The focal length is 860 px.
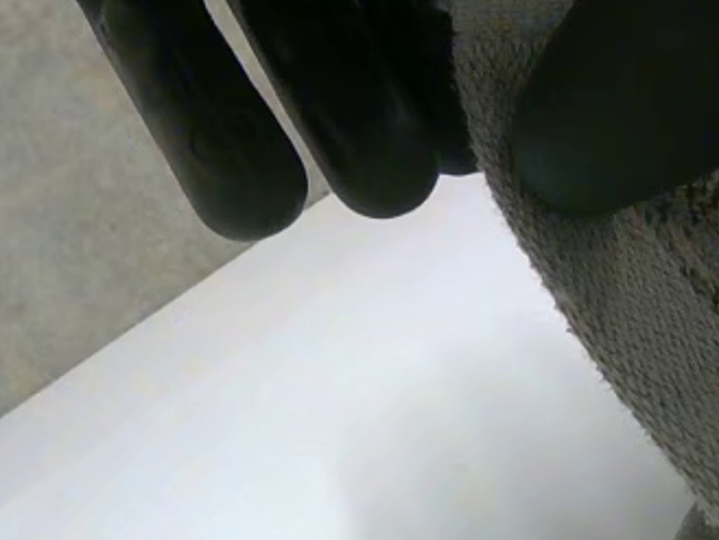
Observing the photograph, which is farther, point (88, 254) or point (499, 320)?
point (88, 254)

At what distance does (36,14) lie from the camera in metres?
0.578

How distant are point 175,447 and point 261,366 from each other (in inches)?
2.18

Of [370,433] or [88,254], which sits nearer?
[370,433]

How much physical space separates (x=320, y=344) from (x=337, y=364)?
3.2 cm

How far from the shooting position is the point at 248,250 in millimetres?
647

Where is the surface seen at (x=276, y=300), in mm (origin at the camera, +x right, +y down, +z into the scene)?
(-47, 18, 517)

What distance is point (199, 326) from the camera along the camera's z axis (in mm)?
558

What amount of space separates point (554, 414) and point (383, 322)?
141 millimetres

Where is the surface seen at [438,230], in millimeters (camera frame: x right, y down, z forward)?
(43, -21, 464)

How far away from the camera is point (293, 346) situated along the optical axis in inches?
17.56

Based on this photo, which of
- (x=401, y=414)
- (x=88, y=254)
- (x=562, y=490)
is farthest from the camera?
(x=88, y=254)

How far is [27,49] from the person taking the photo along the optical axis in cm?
58.4

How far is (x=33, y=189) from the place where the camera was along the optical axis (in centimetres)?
61.3

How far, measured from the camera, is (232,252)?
647mm

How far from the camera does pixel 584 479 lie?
24.4cm

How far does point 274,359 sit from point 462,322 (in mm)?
123

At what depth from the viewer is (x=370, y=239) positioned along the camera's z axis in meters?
0.513

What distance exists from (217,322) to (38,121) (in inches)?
7.48

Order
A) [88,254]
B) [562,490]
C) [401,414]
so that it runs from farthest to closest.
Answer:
[88,254] > [401,414] > [562,490]

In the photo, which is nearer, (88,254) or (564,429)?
(564,429)

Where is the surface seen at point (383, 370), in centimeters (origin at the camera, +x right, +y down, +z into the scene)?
(1.1, 4.2, 36.6)

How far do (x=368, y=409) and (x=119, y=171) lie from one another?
342 mm
